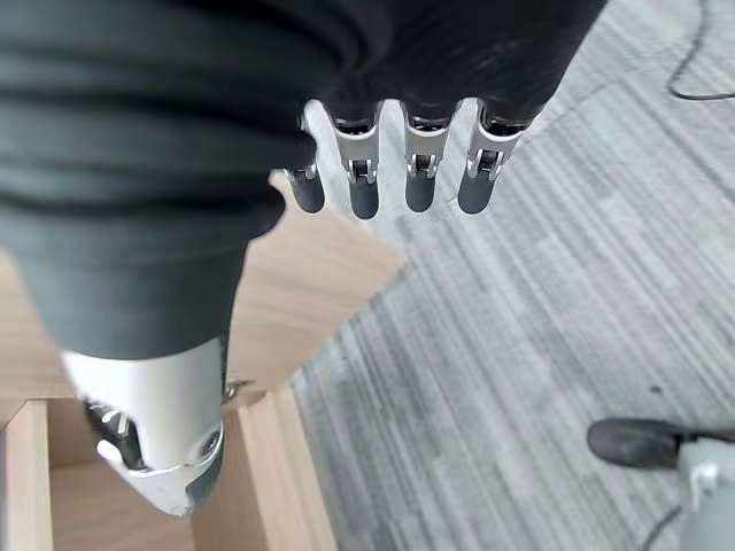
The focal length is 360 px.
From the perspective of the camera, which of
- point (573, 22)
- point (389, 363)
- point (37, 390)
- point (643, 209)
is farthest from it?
point (389, 363)

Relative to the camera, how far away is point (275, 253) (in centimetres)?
49.1

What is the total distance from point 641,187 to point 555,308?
22.1cm

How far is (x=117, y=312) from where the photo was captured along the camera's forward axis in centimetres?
5.0

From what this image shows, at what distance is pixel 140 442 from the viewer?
0.063 meters

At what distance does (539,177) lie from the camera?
640 mm

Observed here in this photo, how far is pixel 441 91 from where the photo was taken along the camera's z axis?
7.4 cm

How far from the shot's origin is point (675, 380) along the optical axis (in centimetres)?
48.5

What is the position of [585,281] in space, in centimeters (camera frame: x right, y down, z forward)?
(37.0, -1.3, 56.9)

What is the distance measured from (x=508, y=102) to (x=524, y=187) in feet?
2.116

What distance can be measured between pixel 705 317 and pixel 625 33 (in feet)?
1.606

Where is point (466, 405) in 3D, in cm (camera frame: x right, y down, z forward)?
(20.3, 19.9, 62.4)

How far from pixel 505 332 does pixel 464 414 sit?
6.23 inches

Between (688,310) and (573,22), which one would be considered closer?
(573,22)

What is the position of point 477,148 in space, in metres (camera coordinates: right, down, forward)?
(0.049, -0.054, 0.138)

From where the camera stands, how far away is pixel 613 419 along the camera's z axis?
1.676 feet

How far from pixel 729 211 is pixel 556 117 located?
0.297 m

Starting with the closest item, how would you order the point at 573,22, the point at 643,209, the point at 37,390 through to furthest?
the point at 573,22, the point at 37,390, the point at 643,209

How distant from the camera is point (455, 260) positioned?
691 mm

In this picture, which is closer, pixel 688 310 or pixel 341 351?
pixel 688 310

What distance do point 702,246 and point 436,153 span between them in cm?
57.2

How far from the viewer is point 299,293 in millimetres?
591
